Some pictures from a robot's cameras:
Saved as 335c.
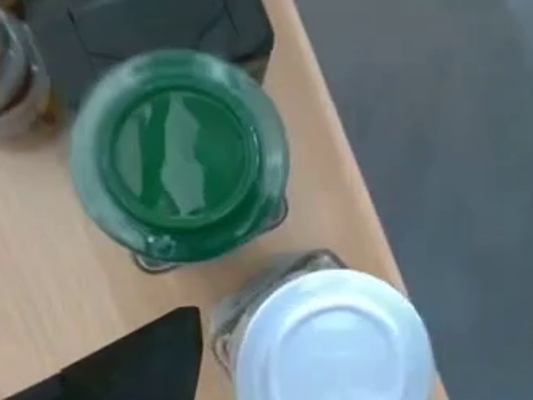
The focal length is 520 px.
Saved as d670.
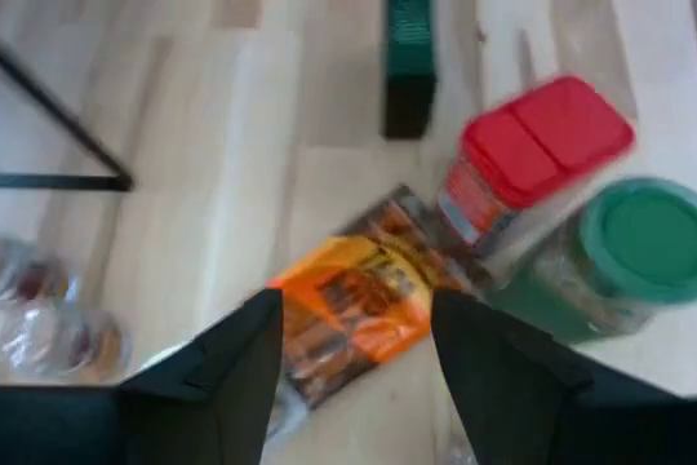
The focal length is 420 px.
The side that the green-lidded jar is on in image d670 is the right.
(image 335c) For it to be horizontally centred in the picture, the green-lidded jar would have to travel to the right.
